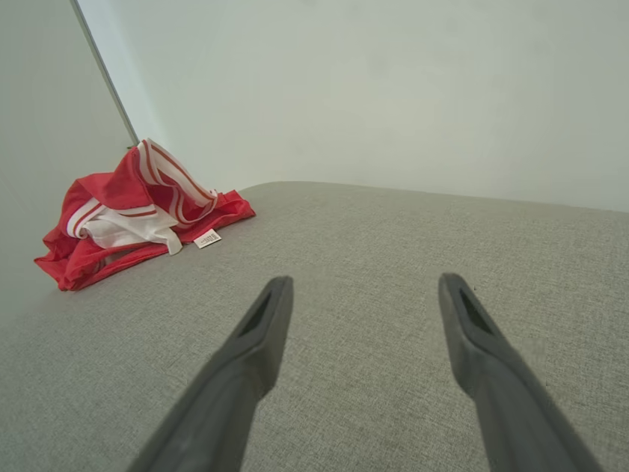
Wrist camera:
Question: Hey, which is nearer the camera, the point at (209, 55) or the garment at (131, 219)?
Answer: It's the garment at (131, 219).

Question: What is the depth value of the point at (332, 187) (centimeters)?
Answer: That's 52.4 cm.

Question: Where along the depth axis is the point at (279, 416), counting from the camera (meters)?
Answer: Close to 0.204 m.

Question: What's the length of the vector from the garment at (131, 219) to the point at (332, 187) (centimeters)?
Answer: Straight line: 24.6 cm.

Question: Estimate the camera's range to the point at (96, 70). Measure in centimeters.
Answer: I'd say 94.6 cm.

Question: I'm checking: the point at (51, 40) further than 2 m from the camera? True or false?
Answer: False.

